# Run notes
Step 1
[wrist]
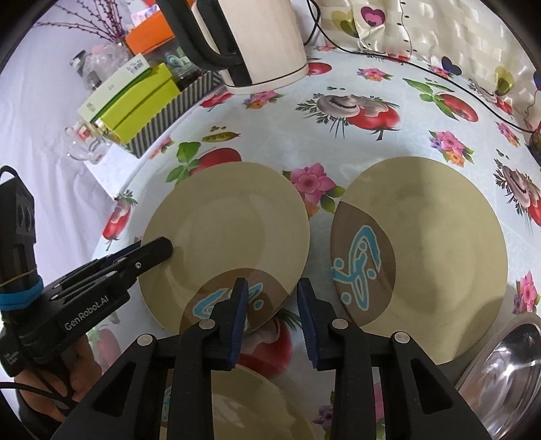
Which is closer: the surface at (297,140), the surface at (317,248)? The surface at (317,248).
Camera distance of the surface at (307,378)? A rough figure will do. 11 cm.
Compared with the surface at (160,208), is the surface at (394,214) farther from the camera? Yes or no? No.
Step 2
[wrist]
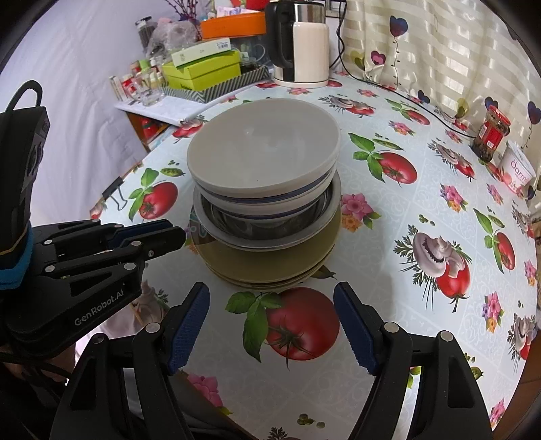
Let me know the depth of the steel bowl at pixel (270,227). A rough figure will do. 15 cm.
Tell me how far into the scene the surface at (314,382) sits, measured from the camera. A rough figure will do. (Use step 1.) 11 cm.
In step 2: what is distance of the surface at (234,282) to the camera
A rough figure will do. 17 cm.
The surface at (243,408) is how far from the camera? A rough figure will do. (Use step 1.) 10 cm.
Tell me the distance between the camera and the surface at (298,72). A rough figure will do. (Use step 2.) 38 cm.
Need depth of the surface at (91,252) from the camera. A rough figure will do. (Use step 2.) 11 cm.
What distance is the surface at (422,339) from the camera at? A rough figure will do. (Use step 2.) 6 cm.
